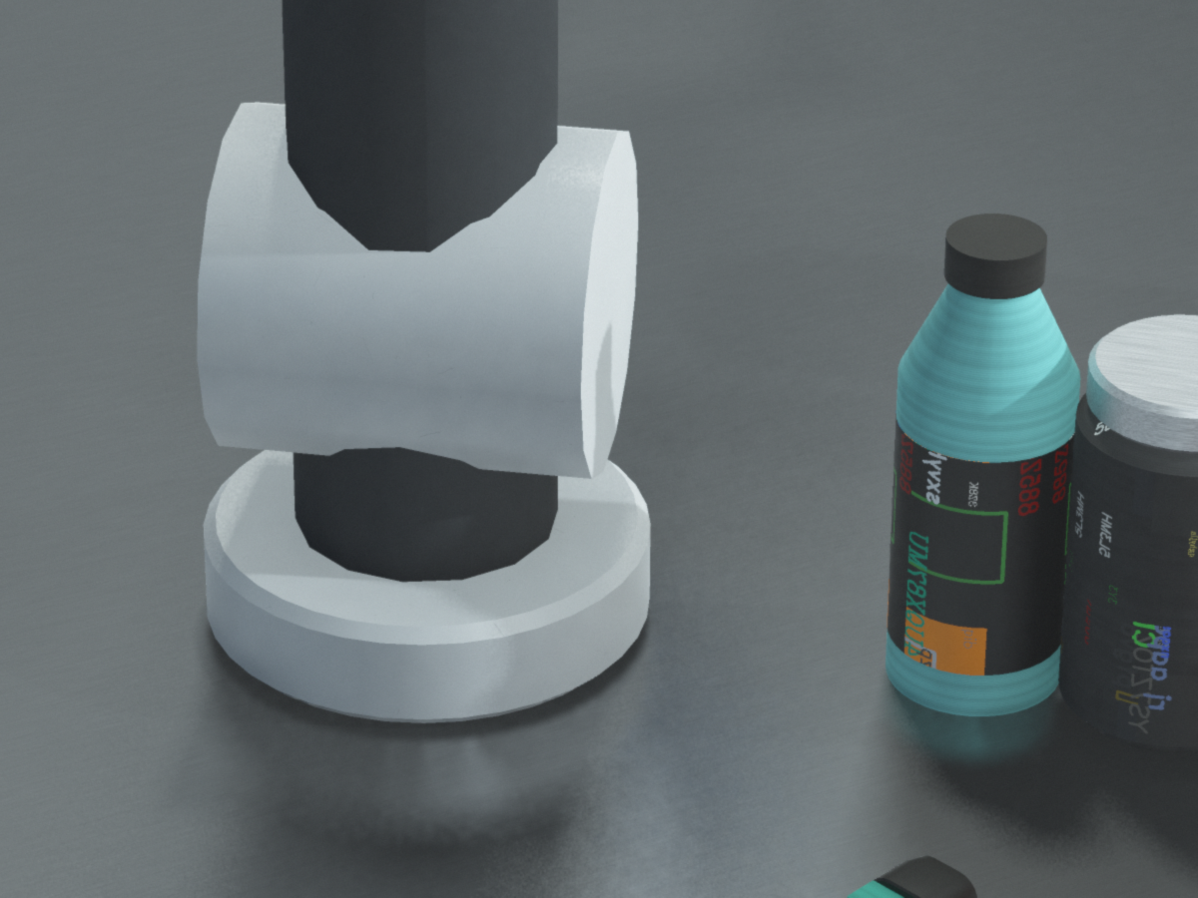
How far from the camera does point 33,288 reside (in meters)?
1.669

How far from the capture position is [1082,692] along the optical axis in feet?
4.649

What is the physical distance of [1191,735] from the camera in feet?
4.614

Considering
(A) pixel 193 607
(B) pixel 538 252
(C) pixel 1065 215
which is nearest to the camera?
(B) pixel 538 252

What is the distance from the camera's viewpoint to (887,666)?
1.453m

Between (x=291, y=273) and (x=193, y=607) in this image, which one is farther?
(x=193, y=607)

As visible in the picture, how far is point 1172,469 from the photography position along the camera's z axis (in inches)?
53.61

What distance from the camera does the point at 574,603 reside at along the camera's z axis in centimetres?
142.6

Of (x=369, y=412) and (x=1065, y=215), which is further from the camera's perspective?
(x=1065, y=215)

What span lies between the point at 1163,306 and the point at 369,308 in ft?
1.285

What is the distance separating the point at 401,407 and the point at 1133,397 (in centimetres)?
21.7

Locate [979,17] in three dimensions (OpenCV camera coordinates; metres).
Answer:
(0.153, -0.173, 1.871)

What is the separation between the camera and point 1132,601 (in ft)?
4.552

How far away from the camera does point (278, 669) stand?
56.38 inches

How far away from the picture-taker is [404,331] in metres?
1.377

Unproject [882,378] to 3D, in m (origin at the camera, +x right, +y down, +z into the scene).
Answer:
(0.098, -0.024, 1.615)

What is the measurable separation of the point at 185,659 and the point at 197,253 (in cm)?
27.1

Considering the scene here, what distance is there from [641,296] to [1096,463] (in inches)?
12.71

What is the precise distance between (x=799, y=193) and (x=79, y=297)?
27.3cm

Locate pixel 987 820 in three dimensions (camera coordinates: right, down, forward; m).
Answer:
(0.115, 0.110, 1.385)

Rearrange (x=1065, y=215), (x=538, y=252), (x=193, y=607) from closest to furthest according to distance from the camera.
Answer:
(x=538, y=252) → (x=193, y=607) → (x=1065, y=215)

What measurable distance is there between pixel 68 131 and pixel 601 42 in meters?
0.219
